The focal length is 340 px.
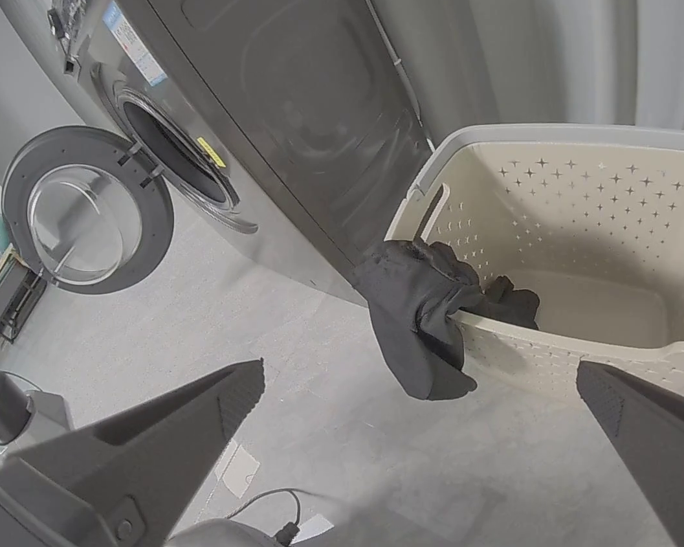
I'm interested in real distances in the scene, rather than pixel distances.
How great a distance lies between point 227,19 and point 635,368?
1.958 ft

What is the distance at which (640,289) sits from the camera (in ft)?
1.500

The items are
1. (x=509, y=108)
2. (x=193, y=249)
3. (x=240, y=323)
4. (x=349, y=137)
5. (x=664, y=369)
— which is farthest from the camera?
(x=193, y=249)

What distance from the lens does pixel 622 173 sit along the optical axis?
0.311m

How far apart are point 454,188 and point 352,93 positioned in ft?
0.840

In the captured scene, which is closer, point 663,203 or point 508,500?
point 663,203

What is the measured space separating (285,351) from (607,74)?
963 mm

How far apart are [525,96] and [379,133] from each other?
385 millimetres

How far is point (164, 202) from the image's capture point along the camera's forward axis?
82.5cm

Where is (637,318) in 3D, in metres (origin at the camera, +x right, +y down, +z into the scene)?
(0.495, 0.107, 0.448)

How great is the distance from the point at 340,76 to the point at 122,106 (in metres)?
0.439

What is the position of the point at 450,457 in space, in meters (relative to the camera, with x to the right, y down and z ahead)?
(0.168, 0.320, 0.533)

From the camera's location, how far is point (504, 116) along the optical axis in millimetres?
681

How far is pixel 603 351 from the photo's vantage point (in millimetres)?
237

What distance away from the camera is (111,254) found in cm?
81.3

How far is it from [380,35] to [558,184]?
0.436 meters

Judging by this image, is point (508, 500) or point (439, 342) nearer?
point (439, 342)

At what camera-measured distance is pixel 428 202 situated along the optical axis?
16.22 inches

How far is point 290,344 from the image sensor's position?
2.794 feet

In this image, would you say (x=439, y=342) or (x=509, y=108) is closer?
(x=439, y=342)

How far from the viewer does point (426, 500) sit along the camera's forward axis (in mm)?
517

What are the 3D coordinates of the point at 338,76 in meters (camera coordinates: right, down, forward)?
(-0.016, -0.322, 0.498)

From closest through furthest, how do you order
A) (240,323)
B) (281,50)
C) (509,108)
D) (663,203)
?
(663,203) → (281,50) → (509,108) → (240,323)
